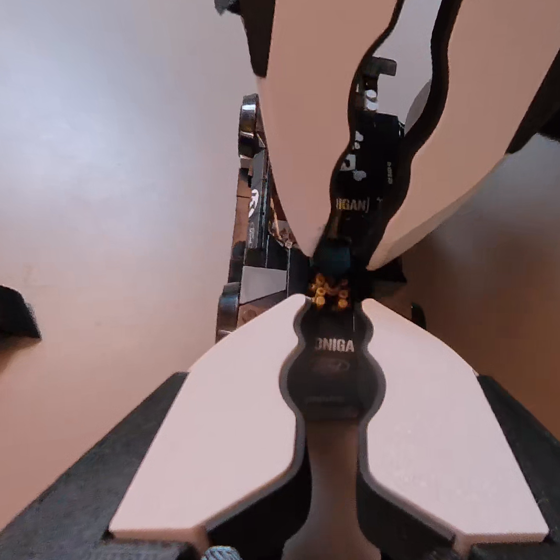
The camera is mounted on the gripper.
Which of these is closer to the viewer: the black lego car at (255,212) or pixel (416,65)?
black lego car at (255,212)

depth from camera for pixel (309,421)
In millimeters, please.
162

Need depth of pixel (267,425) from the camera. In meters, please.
0.079

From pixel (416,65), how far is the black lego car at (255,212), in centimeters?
16.9

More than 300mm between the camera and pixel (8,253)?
no

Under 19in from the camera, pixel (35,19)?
yes

